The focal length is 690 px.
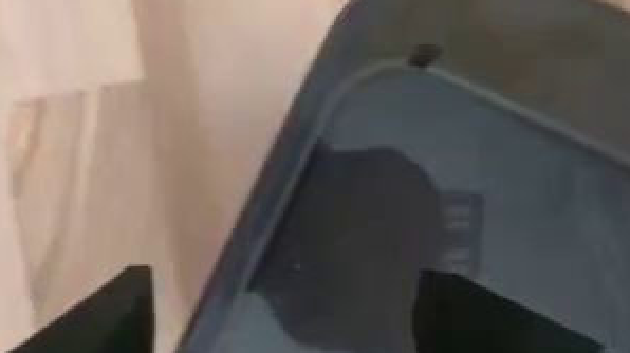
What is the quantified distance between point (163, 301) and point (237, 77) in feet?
0.228

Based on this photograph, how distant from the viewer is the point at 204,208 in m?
0.198

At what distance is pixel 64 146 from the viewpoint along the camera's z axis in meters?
0.195

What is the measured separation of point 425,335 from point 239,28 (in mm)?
120

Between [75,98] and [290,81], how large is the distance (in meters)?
0.064

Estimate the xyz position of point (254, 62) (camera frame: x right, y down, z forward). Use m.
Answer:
(-0.018, -0.033, 0.197)

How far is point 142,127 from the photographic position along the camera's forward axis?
0.643 feet

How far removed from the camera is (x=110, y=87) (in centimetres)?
19.5

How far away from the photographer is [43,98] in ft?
0.635

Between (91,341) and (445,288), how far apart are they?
1.96 inches

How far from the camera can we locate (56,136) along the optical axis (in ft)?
0.638

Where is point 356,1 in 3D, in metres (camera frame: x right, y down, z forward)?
(0.011, -0.049, 0.194)

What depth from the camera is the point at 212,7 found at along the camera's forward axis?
0.195 meters

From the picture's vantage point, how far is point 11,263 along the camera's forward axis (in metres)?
0.195

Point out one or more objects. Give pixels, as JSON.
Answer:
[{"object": "grey basket", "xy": [571, 254]}]
